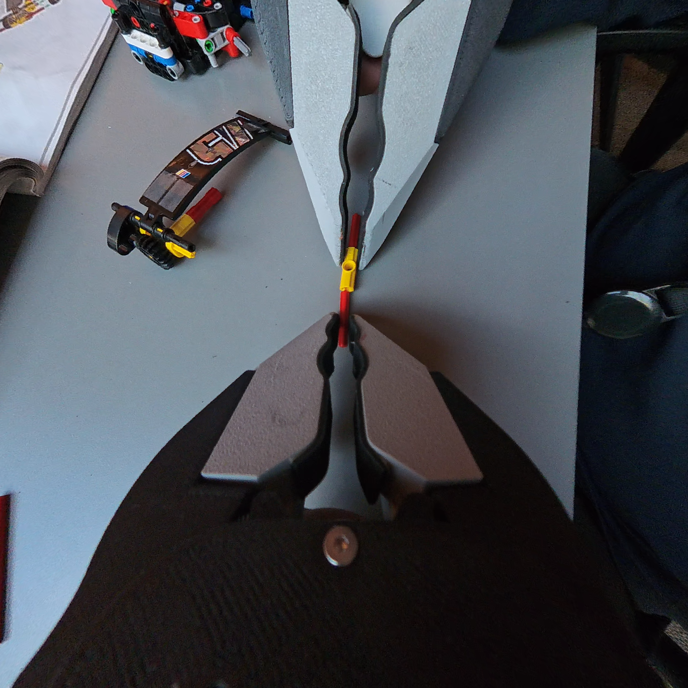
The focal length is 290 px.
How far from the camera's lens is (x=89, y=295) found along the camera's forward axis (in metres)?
0.169

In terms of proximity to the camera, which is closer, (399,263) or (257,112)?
(399,263)

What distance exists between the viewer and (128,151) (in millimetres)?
191

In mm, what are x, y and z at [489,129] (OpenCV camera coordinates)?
(89, -131, 177)

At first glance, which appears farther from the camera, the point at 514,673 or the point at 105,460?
the point at 105,460

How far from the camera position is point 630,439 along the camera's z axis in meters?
0.177

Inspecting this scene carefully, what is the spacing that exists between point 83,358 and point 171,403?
0.059 metres

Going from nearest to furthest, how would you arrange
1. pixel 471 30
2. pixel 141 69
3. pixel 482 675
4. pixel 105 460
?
pixel 482 675 → pixel 471 30 → pixel 105 460 → pixel 141 69

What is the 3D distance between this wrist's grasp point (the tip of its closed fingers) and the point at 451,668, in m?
0.129

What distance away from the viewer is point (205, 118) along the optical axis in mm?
194

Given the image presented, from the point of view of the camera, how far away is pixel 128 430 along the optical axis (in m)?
0.150

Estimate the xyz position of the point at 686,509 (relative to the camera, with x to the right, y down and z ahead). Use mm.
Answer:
(191, 92, 161)

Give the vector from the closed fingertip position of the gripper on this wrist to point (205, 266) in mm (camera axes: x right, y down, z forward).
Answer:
(-81, -31, 17)

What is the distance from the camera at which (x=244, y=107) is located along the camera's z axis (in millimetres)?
193

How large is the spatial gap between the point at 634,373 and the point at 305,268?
20.5cm

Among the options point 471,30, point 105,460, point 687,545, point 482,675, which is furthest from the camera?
point 687,545

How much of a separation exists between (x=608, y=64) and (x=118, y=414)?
1.399 meters

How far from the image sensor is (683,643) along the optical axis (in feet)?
2.086

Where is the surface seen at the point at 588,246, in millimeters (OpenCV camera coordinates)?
(193, -77, 228)

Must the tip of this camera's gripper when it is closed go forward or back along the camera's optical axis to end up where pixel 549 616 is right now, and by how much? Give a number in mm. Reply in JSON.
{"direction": "back", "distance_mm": 110}

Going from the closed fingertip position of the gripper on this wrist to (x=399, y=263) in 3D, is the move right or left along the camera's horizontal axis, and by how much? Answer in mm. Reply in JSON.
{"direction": "right", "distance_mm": 31}

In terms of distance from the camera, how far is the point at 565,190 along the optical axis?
0.164 metres

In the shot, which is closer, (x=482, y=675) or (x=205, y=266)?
(x=482, y=675)

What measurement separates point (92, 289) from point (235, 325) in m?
0.091

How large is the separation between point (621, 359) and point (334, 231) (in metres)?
0.191

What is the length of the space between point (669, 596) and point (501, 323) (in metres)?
0.239

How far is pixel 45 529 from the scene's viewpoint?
14.1 cm
